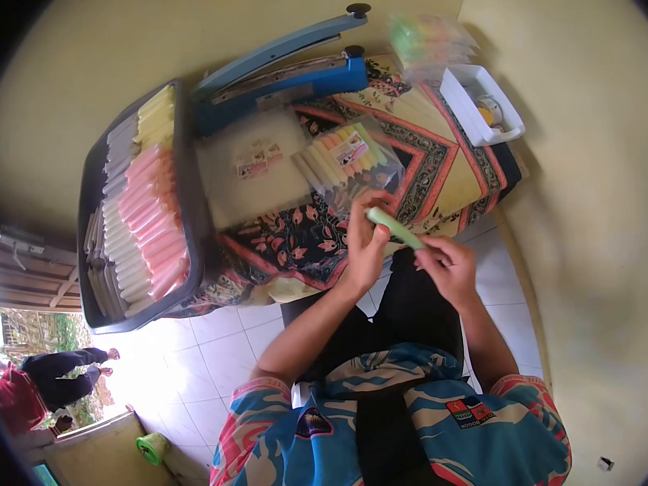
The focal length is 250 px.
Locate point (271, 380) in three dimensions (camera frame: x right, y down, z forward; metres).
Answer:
(-0.087, 0.216, 0.344)

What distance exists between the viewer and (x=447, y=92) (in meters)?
0.45

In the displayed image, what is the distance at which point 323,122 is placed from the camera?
494mm

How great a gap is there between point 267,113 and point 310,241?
31.4 cm

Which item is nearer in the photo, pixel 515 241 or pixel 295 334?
pixel 295 334

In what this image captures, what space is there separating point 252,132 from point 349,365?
52.2cm

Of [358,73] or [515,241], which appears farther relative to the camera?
[515,241]

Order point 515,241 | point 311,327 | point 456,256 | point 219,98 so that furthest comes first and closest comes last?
point 515,241, point 219,98, point 311,327, point 456,256

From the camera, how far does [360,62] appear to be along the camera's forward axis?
42.7 centimetres

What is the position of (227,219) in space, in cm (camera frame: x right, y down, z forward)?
(-19.0, -4.7, 46.0)

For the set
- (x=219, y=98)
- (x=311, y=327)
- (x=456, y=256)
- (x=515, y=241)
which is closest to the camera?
(x=456, y=256)

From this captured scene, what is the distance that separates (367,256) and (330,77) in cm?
39.9

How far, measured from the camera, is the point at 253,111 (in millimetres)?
494

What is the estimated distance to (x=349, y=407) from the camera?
0.861 feet

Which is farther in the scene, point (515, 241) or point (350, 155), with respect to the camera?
point (515, 241)

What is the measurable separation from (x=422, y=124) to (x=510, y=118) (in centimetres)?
21.7

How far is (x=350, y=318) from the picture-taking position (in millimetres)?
639

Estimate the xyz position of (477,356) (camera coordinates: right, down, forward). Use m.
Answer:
(0.269, 0.204, 0.348)

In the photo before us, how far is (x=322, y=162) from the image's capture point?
456 millimetres

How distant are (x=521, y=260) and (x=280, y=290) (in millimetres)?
788

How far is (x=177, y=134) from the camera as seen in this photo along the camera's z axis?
1.221ft

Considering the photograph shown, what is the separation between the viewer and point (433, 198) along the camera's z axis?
0.43 m

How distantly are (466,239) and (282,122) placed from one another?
866 mm
